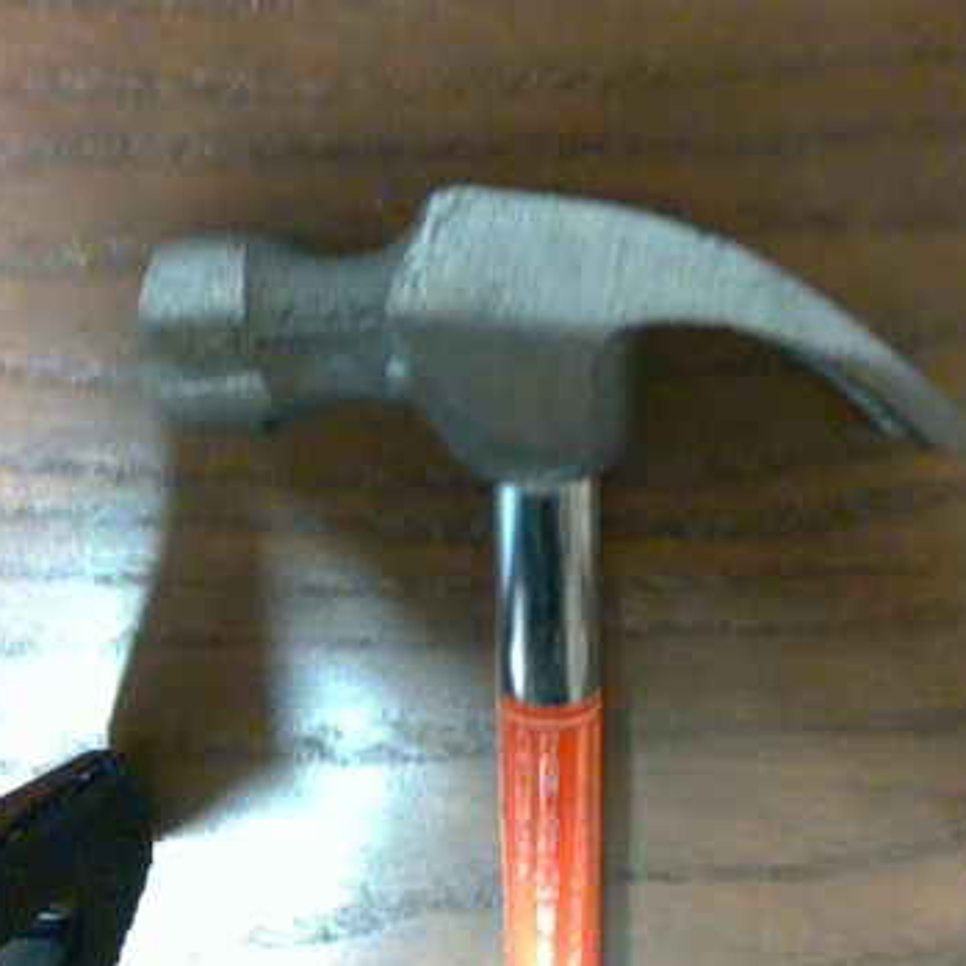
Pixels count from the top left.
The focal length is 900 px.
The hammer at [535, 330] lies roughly 5.3 cm from the fingertips.
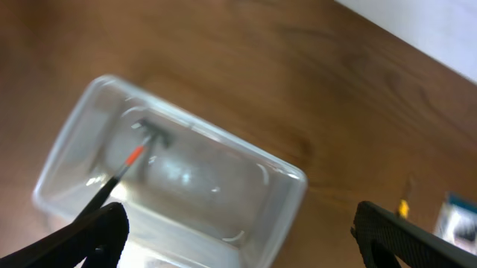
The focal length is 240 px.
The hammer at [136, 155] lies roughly 35.7 cm from the fingertips.
